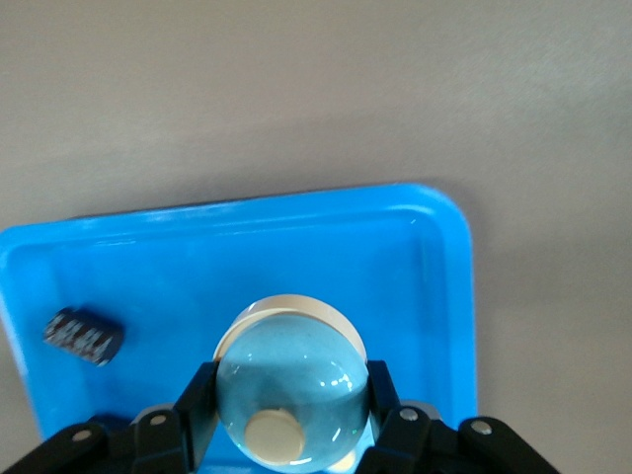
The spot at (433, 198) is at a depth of twenty-one centimetres.
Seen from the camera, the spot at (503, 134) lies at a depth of twenty-two centimetres.
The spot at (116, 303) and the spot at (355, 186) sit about twenty-one centimetres from each other.
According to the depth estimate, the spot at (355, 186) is twenty-four centimetres from the camera.
